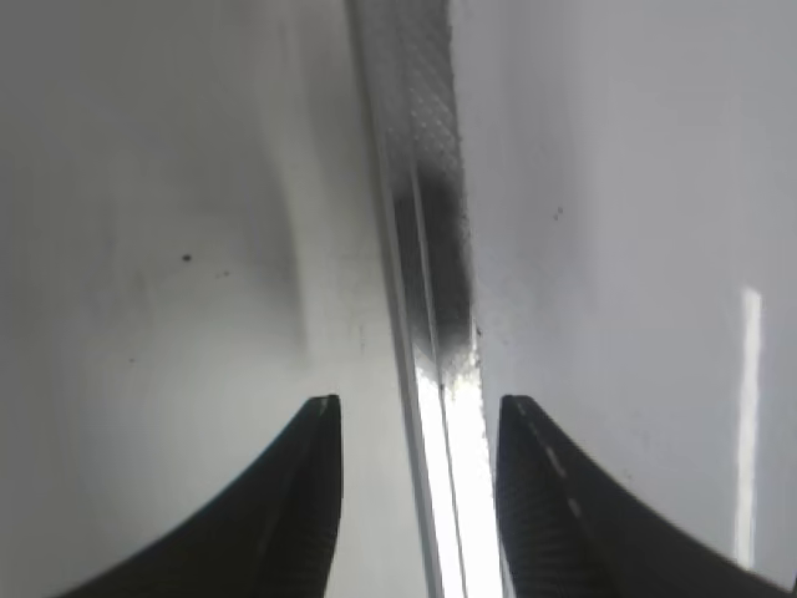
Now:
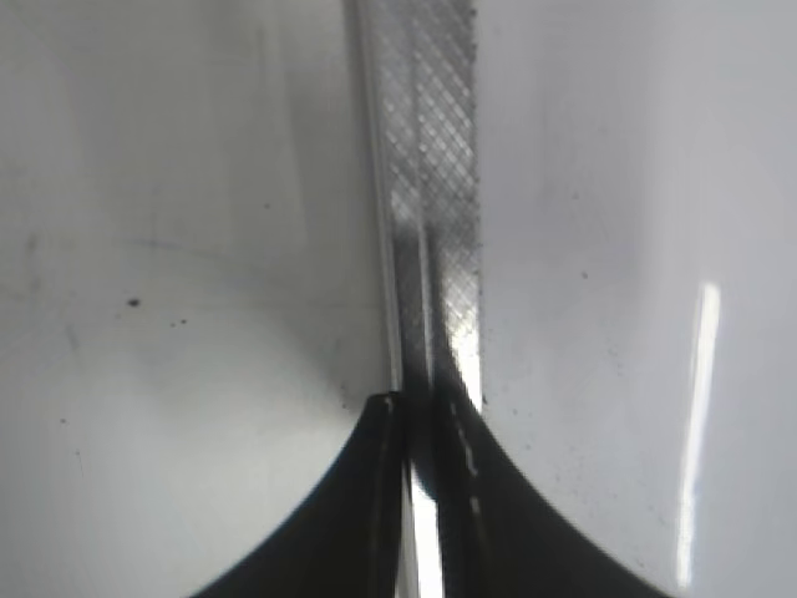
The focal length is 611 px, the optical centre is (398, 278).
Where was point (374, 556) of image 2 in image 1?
on the gripper
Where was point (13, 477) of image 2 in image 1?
[106, 408]
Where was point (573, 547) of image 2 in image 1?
on the gripper
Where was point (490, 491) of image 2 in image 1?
on the gripper
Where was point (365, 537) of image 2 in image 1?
on the gripper
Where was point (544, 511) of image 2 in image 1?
on the gripper
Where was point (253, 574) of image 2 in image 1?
on the gripper
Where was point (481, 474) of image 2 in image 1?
on the gripper
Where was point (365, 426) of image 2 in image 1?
on the gripper
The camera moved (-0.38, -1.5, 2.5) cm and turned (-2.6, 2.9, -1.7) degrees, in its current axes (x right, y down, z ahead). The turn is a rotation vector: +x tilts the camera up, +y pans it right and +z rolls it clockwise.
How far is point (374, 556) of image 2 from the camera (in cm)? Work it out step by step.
Same point in image 1: it moves with the camera, so can't triangulate
Depth by eye ≈ 6.9 cm
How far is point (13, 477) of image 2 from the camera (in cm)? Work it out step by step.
Same point in image 1: (106, 408)
Lens distortion: small
Corrected for the turn = (106, 408) rotated by (2.6, -2.9, 1.7) degrees = (66, 373)
Parallax in y = 373 − 477 = -104 px
Pixels from centre = 373 − 278 = 95 px
Depth = (focal length × move down − pixels from centre × move ahead) ÷ parallax = (611 × (-1.5) − 95 × 2.5) ÷ (-104) = (-916.5 − 237.5) ÷ (-104) = -1154 ÷ (-104) = 11.1 cm
